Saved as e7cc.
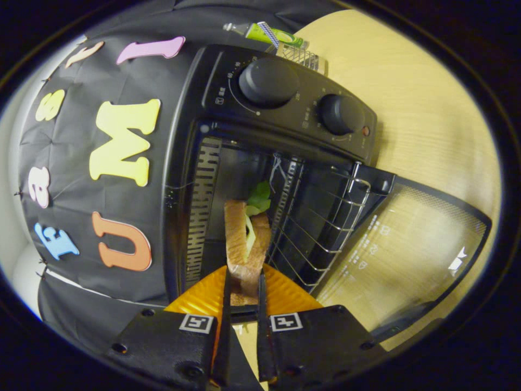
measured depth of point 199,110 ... 3 in
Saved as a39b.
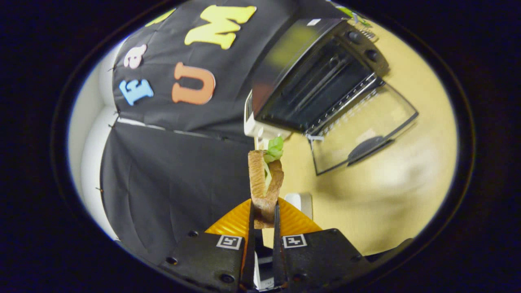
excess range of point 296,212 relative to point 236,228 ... 1 in
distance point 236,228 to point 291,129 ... 13 in
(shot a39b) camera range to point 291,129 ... 14 in
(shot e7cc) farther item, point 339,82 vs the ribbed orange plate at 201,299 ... Point 339,82
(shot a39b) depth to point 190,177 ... 30 in
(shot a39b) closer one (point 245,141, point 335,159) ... Point 335,159
